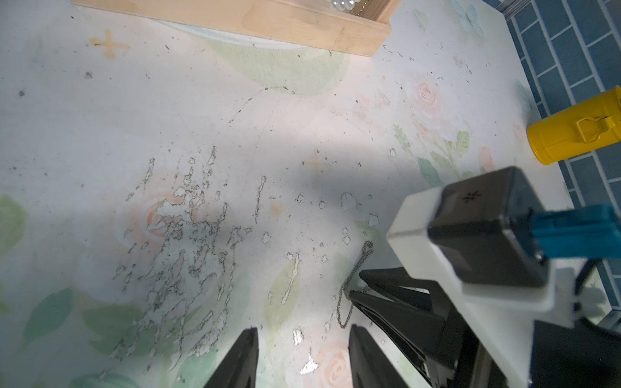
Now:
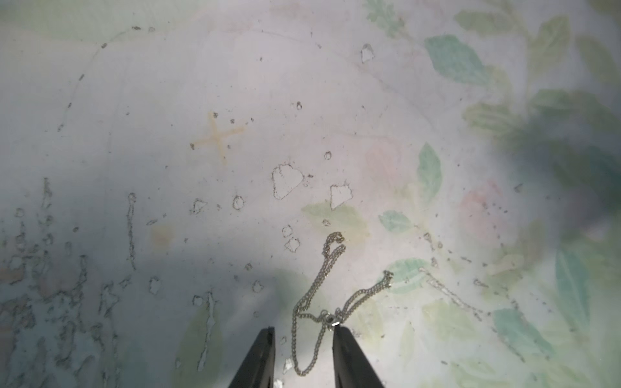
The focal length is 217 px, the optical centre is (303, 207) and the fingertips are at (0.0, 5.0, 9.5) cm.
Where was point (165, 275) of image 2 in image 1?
[273, 233]
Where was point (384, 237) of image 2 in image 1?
[392, 253]
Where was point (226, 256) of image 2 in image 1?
[310, 233]
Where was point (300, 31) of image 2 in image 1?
[365, 128]
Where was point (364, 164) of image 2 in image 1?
[386, 208]
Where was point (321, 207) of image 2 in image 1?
[363, 223]
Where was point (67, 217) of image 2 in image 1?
[222, 175]
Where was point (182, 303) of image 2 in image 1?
[280, 255]
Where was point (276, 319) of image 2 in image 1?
[331, 283]
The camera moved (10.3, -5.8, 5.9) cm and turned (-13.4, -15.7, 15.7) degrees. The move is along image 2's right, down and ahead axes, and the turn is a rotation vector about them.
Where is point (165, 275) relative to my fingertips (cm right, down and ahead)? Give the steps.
Match in image 1: (273, 233)
Lens distortion: small
Without the rotation = (273, 233) rotated by (13.4, 15.7, -15.7) degrees = (334, 181)
Disparity in x = 334 - 165 = 169 px
Pixels from centre = 334 - 303 = 31 px
Depth = (focal length * move right - pixels from centre * move ahead) / disparity = (217 * 10.3 - 31 * 5.9) / 169 = (2235.1 - 182.9) / 169 = 2052.2 / 169 = 12.1 cm
Right of the camera ≈ -7.6 cm
Down from the camera ≈ 3.5 cm
From the fingertips = (right, down, depth) - fingertips = (-7.6, 3.5, 12.1) - (0.0, 5.0, 9.5) = (-7.6, -1.5, 2.6) cm
If I closed now, would that point be between the fingertips? no
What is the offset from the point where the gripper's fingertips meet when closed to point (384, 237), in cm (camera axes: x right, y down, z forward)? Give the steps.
Match in image 1: (392, 253)
Lens distortion: small
Without the rotation = (392, 253) rotated by (13.4, 15.7, -15.7) degrees = (475, 166)
Disparity in x = 475 - 384 = 91 px
Pixels from centre = 475 - 303 = 172 px
Depth = (focal length * move right - pixels from centre * move ahead) / disparity = (217 * 10.3 - 172 * 5.9) / 91 = (2235.1 - 1014.8) / 91 = 1220.3 / 91 = 13.4 cm
Right of the camera = (x - centre x) * depth / focal length = (384 - 303) * 13.4 / 217 = 5.0 cm
Down from the camera = (y - centre y) * depth / focal length = (237 - 207) * 13.4 / 217 = 1.9 cm
From the fingertips = (right, down, depth) - fingertips = (5.0, 1.9, 13.4) - (0.0, 5.0, 9.5) = (5.0, -3.1, 3.9) cm
If I closed now, would that point be between the fingertips? no
